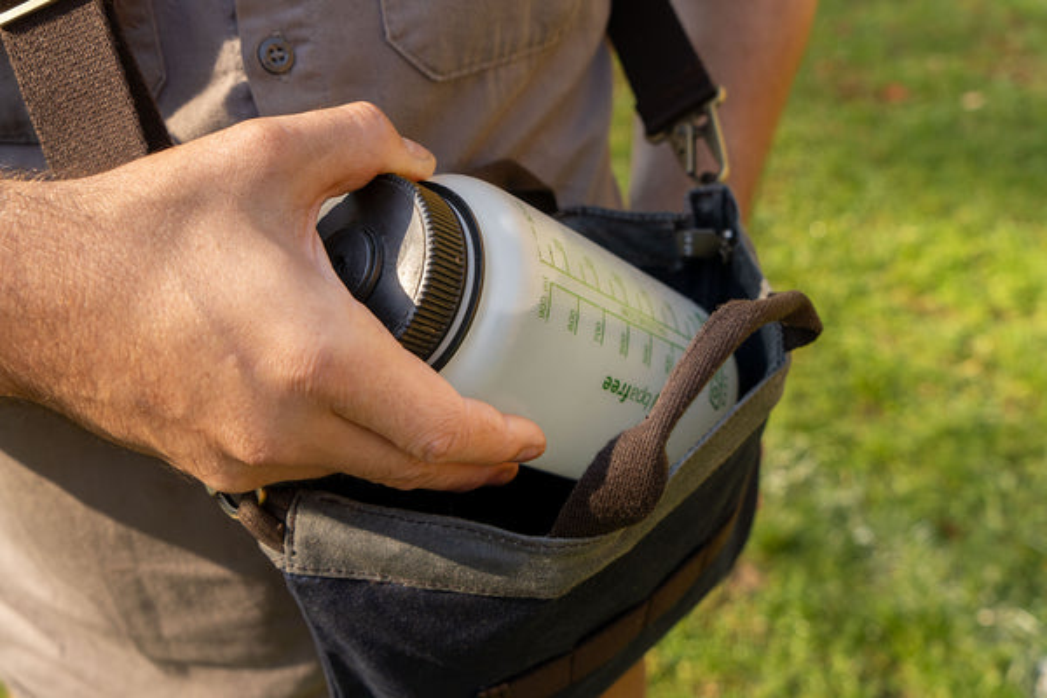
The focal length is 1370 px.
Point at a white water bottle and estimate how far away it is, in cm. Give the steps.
Location: (520, 311)
Opposite edges: (335, 206), (712, 423)
Size in pixels = √((712 − 335)² + (423 − 206)²) = 435 px
True size ≈ 17.3 cm
Distance = focal length × true size ÷ size in pixels = 1370 × 17.3 ÷ 435 = 54.5 cm
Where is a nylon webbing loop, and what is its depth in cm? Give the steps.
Location: (646, 442)
Opposite edges: (566, 536), (786, 292)
Size in pixels = √((786 − 566)² + (536 − 292)²) = 329 px
True size ≈ 13.2 cm
Distance = focal length × true size ÷ size in pixels = 1370 × 13.2 ÷ 329 = 55.0 cm
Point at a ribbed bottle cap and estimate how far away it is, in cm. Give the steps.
Location: (400, 257)
Opposite edges: (365, 187), (440, 341)
Size in pixels = √((440 − 365)² + (341 − 187)²) = 171 px
True size ≈ 6.6 cm
Distance = focal length × true size ÷ size in pixels = 1370 × 6.6 ÷ 171 = 52.9 cm
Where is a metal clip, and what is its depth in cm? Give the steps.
Location: (700, 133)
Opposite edges: (700, 182), (702, 107)
Size in pixels = √((702 − 700)² + (182 − 107)²) = 75 px
True size ≈ 4.2 cm
Distance = focal length × true size ÷ size in pixels = 1370 × 4.2 ÷ 75 = 76.7 cm
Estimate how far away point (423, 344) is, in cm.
52.0
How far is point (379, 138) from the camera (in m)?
0.536
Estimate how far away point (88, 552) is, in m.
0.675
